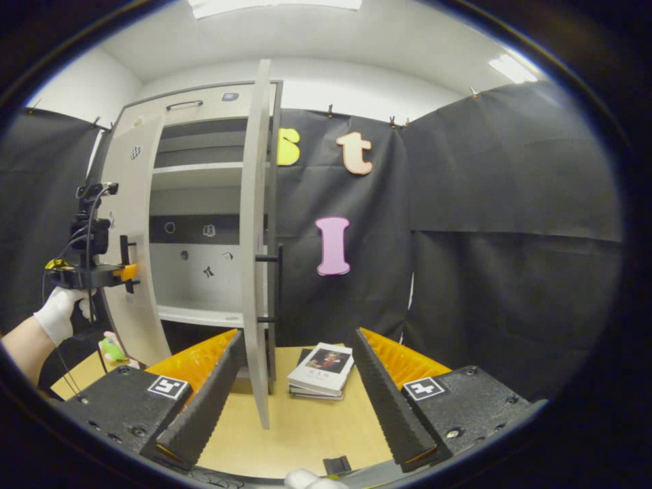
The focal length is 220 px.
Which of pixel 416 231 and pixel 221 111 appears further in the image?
pixel 416 231

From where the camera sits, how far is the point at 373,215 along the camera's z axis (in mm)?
1140

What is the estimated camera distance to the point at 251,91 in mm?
435

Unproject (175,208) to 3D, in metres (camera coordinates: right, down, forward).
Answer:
(-0.580, -0.168, 0.691)

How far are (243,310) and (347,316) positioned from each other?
0.99 metres

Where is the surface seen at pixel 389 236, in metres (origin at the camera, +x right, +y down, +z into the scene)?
(0.346, -0.049, 1.147)

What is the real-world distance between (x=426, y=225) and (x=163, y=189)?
123.1 centimetres

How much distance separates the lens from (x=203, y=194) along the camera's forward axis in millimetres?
715

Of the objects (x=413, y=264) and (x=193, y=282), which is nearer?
(x=193, y=282)

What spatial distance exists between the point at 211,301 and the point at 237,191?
0.51 metres

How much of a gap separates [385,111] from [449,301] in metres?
1.35

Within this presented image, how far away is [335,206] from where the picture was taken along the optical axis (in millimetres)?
1088

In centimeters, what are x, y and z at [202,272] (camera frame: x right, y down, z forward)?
(-47.5, 12.1, 74.0)

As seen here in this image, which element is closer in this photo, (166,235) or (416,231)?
(166,235)

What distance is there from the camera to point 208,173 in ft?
1.56

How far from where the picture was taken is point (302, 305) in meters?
1.07

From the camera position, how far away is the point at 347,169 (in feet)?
3.58

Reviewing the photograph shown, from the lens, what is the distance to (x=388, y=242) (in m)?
1.15

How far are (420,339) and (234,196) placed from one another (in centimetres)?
123.8

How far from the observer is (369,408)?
51.7 centimetres

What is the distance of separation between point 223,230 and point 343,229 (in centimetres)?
57.2

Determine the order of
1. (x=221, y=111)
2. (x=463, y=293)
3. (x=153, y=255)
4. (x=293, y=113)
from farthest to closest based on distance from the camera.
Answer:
(x=293, y=113) > (x=463, y=293) > (x=153, y=255) > (x=221, y=111)

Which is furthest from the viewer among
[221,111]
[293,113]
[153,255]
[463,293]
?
[293,113]
